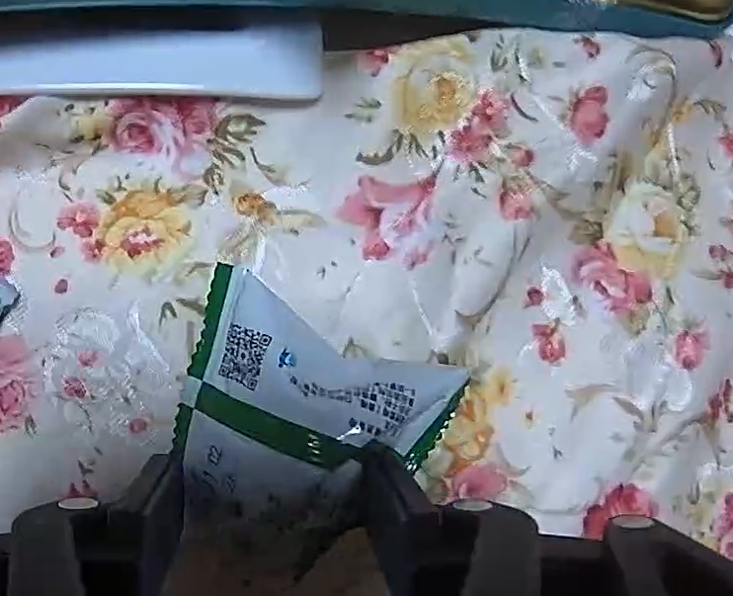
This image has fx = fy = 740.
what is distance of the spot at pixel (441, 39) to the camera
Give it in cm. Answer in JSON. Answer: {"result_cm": 19.6}
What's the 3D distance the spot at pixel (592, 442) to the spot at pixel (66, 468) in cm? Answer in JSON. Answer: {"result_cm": 13.7}
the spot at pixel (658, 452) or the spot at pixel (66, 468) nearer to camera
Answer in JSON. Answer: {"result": "spot at pixel (66, 468)"}
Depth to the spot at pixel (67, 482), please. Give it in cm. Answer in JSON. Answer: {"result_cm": 16.3}
